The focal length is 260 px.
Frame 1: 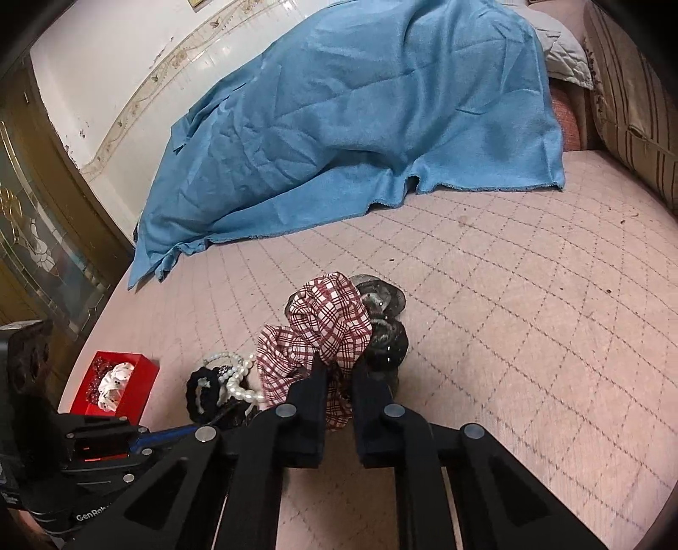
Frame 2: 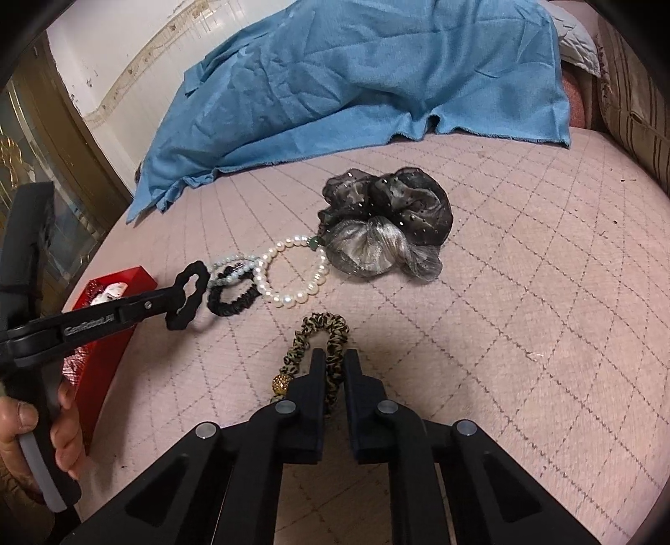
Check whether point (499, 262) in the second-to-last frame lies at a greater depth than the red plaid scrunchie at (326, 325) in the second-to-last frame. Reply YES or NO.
YES
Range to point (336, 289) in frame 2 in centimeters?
17.7
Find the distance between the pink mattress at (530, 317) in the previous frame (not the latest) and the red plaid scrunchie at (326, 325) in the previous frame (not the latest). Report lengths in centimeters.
14.6
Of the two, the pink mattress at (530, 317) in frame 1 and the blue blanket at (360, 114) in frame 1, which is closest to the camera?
pink mattress
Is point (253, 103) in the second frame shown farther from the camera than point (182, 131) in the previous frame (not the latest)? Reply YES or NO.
NO
